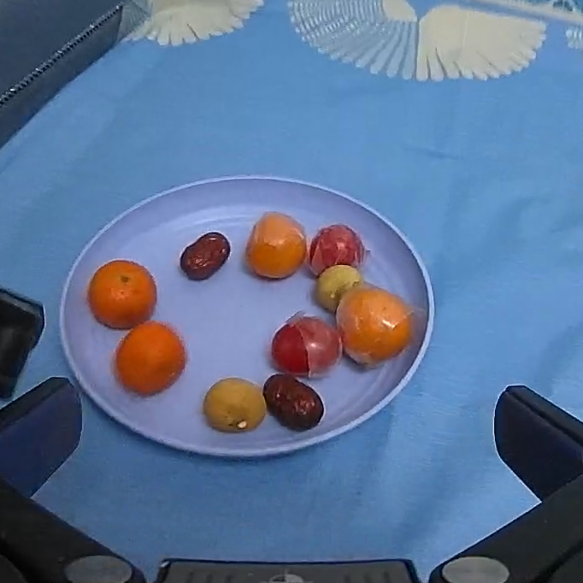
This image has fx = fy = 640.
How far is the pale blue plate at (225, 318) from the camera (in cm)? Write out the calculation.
Real size ≈ 19.4 cm
Opposite edges: (60, 317), (432, 317)
Size in pixels = 432 - 60 = 372 px
Depth = focal length · real size / size in pixels = 640 · 19.4 / 372 = 33.4 cm
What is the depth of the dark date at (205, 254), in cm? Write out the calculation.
Real size ≈ 3.2 cm
Opposite edges: (185, 274), (225, 237)
Size in pixels = √((225 - 185)² + (274 - 237)²) = 54 px
Depth = focal length · real size / size in pixels = 640 · 3.2 / 54 = 37.9 cm
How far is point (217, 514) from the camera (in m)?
0.265
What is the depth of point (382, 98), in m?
0.528
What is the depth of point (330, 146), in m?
0.480
